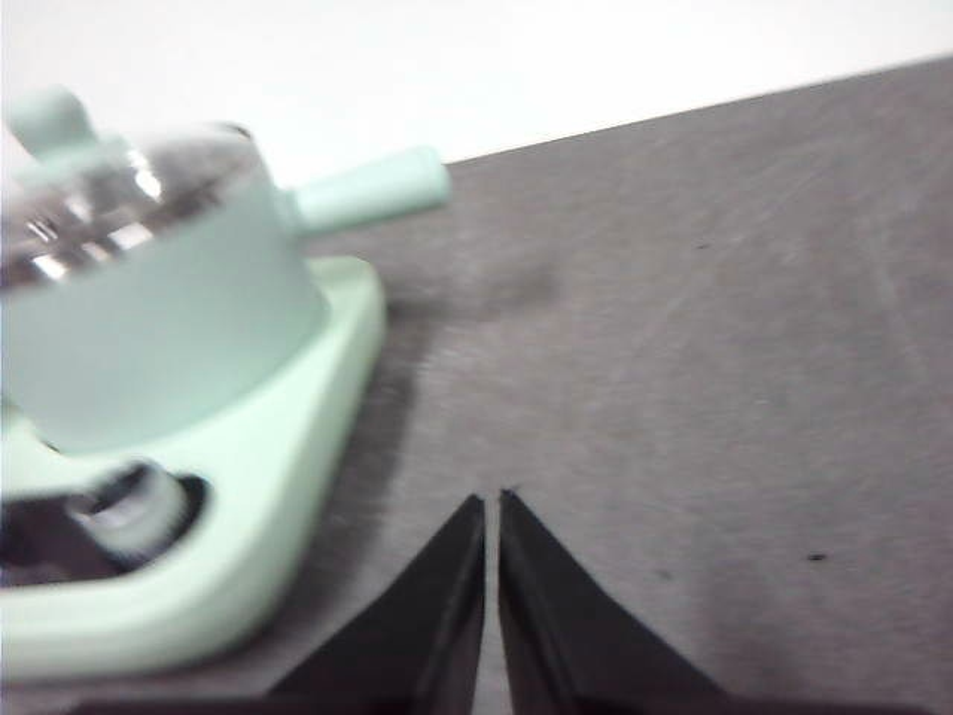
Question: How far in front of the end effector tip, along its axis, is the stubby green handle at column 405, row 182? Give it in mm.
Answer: roughly 231 millimeters

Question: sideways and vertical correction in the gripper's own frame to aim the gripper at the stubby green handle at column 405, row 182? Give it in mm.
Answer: 41 millimeters left, 32 millimeters up

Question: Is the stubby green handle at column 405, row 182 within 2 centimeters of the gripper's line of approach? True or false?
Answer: false

